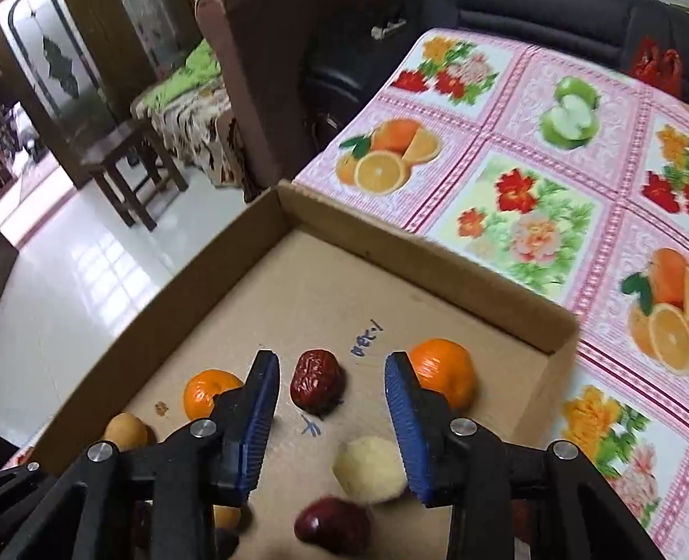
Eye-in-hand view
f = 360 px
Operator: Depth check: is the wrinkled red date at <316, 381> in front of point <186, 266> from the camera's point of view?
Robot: yes
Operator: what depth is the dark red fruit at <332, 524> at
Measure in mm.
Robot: 122 mm
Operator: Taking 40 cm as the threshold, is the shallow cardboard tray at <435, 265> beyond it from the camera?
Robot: no
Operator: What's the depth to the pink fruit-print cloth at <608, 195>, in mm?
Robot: 204 mm
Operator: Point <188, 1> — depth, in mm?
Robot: 2074 mm
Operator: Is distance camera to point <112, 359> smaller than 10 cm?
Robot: no
